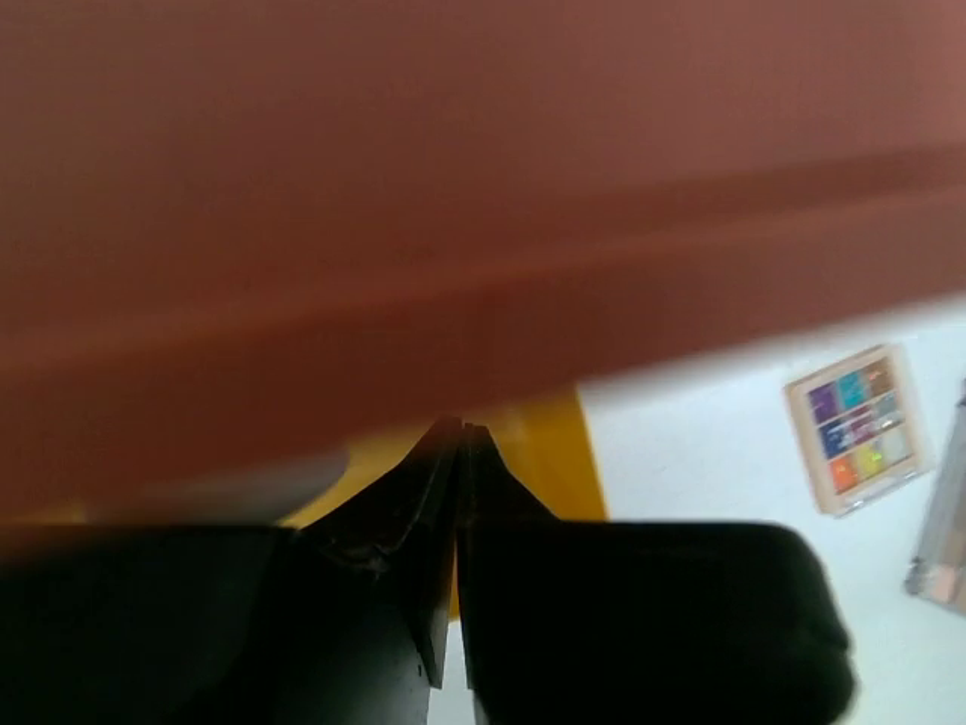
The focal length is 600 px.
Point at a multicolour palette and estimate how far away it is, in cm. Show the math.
Pixel: (853, 416)
Opposite edges: (839, 362), (876, 494)
Span in pixels = √((876 - 839)² + (494 - 362)²) = 137 px
Physical span ≈ 7.4 cm
Distance = focal length · physical span / span in pixels = 600 · 7.4 / 137 = 32.4 cm
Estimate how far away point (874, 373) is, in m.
0.31
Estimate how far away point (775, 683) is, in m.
0.03
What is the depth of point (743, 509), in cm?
28.7
